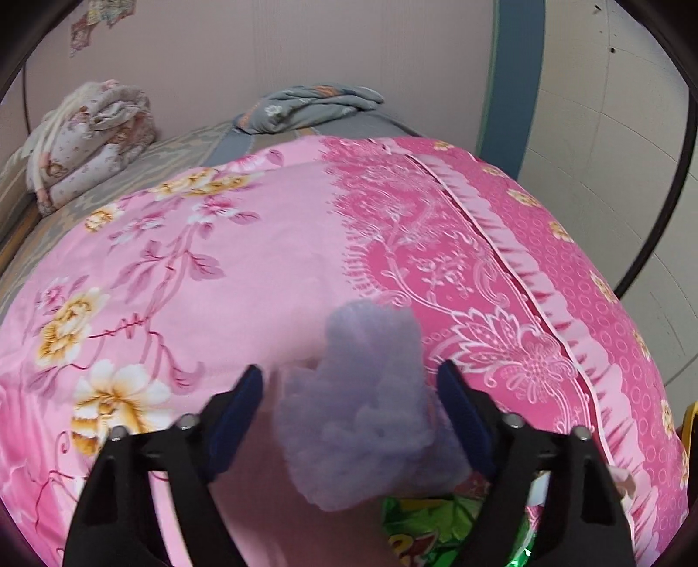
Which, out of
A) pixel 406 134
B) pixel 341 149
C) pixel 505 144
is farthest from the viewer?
pixel 505 144

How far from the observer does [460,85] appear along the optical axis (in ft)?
3.284

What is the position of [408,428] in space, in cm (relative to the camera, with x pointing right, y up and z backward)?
(2.9, -6.3, -11.6)

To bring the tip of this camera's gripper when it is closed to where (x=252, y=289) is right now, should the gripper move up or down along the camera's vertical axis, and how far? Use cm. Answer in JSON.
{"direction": "up", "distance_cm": 4.0}

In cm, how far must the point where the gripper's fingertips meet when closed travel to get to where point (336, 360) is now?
1.6

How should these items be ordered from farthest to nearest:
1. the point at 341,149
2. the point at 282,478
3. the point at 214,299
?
the point at 341,149
the point at 214,299
the point at 282,478

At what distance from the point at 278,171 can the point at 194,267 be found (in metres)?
0.205

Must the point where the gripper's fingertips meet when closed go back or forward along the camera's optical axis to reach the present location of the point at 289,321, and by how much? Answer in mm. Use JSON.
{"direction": "forward", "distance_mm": 35}

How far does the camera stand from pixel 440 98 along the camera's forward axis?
1.066m

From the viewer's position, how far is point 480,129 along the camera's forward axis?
119.4 centimetres

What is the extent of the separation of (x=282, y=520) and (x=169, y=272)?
0.208 metres

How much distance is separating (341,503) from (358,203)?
25.0cm

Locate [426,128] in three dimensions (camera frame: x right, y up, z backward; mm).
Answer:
(421, 911, -1202)

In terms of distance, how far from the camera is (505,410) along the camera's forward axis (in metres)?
0.120

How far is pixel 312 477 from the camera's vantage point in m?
0.103

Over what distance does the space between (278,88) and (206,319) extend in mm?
1320

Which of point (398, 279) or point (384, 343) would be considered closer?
point (384, 343)

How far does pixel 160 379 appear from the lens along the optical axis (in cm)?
13.2

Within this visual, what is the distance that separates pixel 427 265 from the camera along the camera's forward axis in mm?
198

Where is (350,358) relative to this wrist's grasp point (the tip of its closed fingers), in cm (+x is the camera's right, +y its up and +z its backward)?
(0.1, 0.1, -1.6)

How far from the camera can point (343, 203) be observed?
26.0 centimetres

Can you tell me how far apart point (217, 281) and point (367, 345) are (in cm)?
12.4

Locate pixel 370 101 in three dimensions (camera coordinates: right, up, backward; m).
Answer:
(0.085, 0.785, -0.865)

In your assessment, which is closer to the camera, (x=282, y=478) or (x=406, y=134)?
(x=282, y=478)

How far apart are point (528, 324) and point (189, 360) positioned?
229 mm

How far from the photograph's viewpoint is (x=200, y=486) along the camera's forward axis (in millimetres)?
44

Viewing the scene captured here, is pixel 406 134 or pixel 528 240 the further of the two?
pixel 406 134
